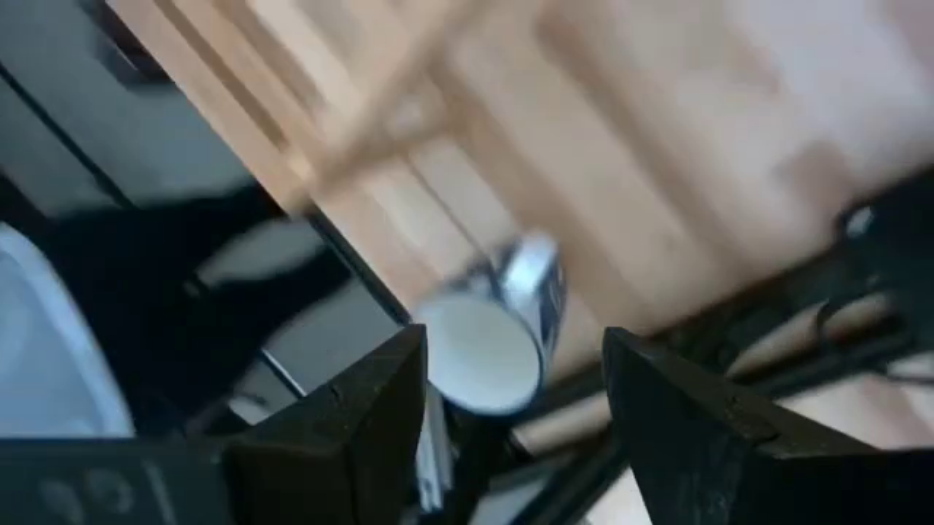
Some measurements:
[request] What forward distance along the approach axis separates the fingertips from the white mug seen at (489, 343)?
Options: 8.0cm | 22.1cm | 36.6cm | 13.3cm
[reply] 13.3cm
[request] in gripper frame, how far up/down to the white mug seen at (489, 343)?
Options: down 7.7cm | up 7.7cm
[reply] down 7.7cm
